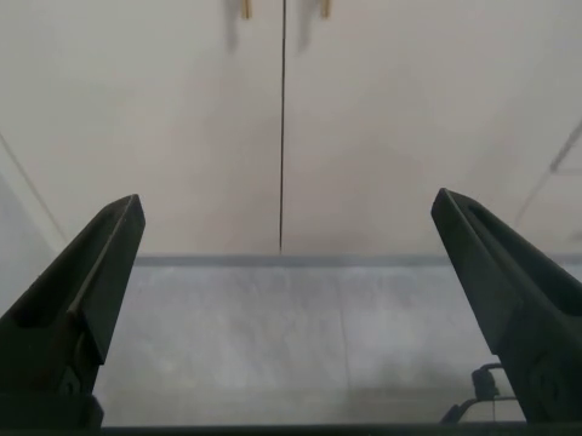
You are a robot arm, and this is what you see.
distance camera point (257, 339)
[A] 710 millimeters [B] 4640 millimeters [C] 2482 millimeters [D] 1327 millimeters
A
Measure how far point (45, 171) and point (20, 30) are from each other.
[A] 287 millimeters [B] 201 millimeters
B
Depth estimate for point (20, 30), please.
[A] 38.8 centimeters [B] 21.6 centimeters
A
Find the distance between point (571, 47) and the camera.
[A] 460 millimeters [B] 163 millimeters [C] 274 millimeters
A
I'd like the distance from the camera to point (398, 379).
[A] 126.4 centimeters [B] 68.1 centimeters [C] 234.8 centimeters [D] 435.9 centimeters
B
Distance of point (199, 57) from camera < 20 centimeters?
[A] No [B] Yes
A
